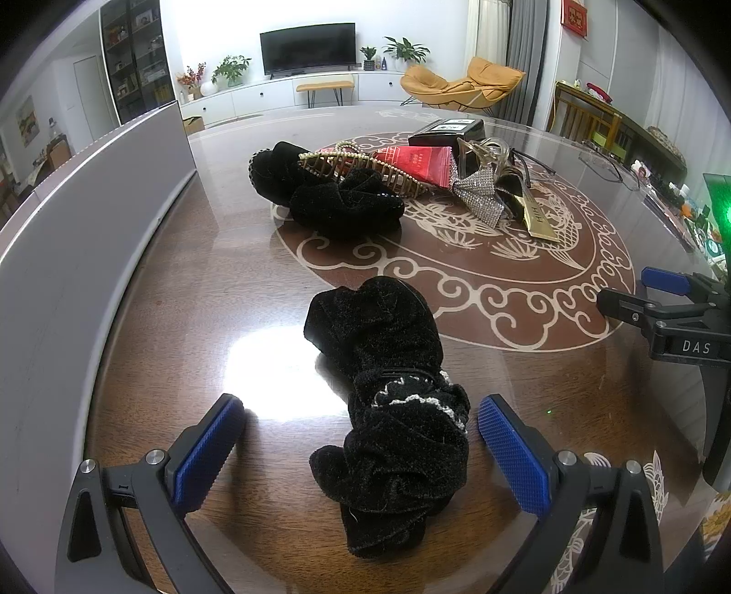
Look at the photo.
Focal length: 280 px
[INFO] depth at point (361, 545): 2.7 in.
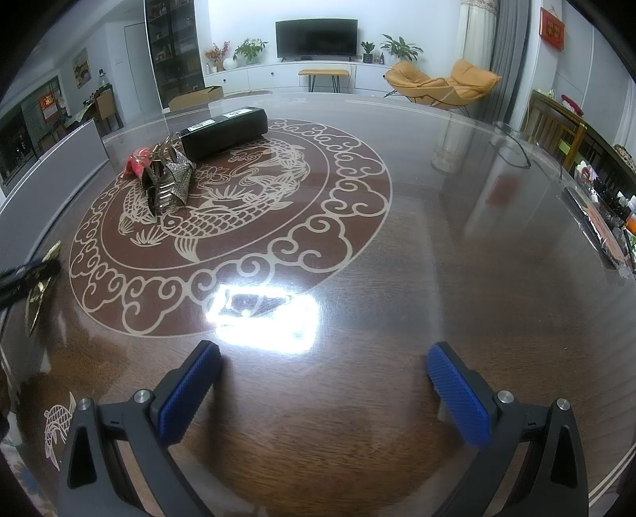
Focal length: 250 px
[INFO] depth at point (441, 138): 11.2 in.
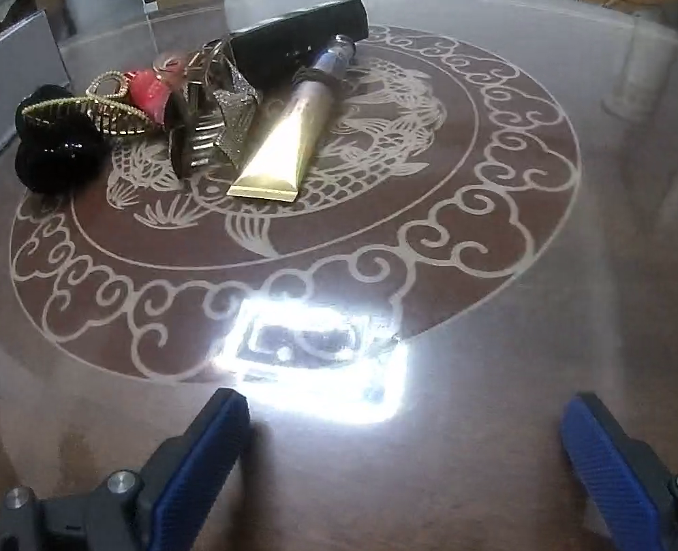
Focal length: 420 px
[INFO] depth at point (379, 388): 5.0 in.
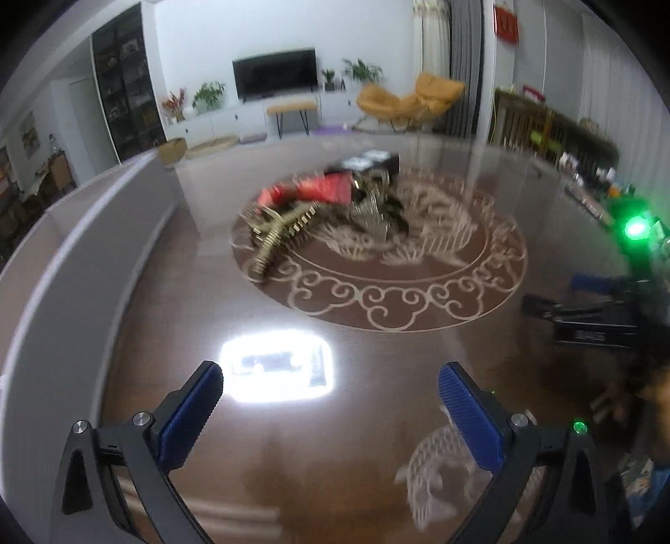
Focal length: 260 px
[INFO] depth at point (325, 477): 4.9 in.
